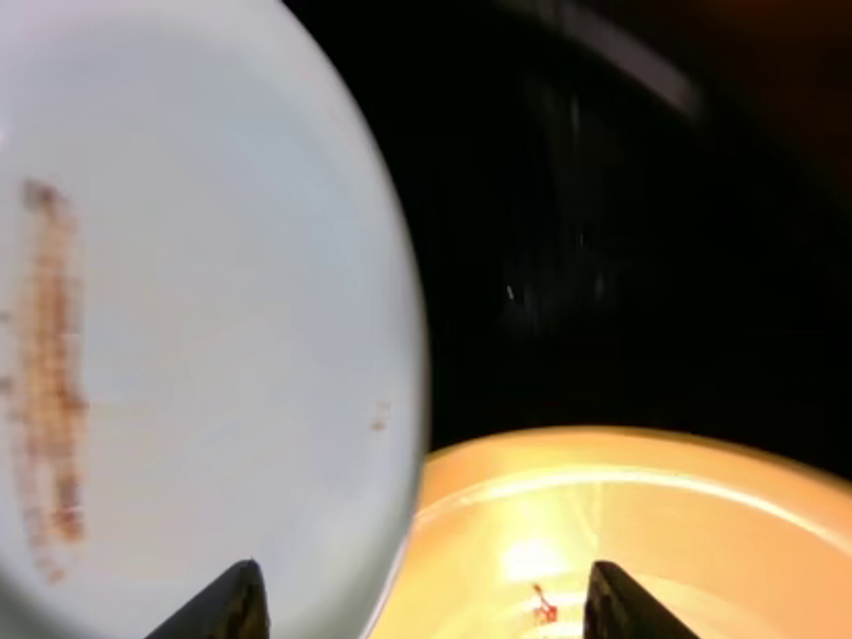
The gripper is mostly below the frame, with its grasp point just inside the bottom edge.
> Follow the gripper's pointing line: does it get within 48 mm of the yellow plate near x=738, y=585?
nope
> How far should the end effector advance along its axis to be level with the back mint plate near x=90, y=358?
8 cm
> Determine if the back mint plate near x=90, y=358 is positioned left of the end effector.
yep
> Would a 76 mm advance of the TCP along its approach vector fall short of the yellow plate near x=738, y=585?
nope
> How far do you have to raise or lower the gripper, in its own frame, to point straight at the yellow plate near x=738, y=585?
down 2 cm
